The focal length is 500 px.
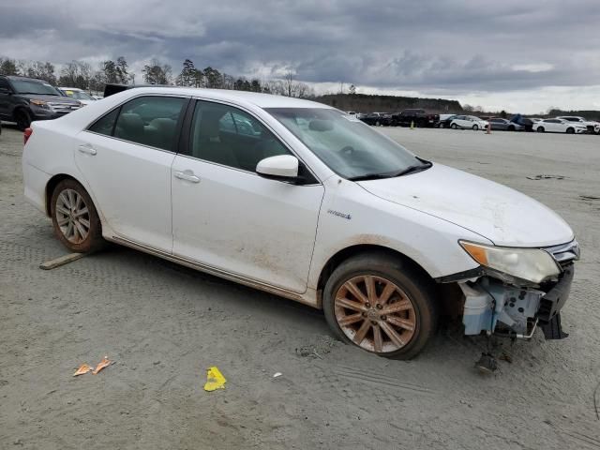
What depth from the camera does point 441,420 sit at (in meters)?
2.71

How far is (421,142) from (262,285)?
20.8m

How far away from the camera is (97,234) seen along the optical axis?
4574 millimetres

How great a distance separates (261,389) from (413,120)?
162ft

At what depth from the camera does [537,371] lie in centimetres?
323

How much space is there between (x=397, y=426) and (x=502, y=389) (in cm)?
80

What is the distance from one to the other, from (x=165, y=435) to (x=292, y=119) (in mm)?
2335

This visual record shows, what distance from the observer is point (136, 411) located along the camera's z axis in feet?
8.70

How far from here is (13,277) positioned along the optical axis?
4.24 meters

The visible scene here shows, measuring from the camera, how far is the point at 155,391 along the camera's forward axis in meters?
2.82

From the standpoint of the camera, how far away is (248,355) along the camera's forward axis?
324cm

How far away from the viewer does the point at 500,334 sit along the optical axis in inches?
119

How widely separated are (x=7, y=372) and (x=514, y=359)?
3.19 metres

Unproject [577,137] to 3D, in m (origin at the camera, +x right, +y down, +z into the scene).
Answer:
(19.56, -6.17, 35.03)

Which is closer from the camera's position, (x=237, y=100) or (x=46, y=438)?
(x=46, y=438)

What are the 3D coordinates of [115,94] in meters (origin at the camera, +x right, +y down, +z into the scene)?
(-1.71, -1.22, 4.63)

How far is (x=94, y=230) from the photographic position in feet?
14.9

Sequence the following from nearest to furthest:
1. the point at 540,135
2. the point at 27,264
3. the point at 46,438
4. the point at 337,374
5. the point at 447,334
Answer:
the point at 46,438, the point at 337,374, the point at 447,334, the point at 27,264, the point at 540,135

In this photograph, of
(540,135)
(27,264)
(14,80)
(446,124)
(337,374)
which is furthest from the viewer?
(446,124)

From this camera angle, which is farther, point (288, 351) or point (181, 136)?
point (181, 136)

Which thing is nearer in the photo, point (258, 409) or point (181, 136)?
point (258, 409)

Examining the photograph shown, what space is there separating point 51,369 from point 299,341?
156 centimetres

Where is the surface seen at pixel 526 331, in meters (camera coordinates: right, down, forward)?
(1.34, 0.63, 2.95)
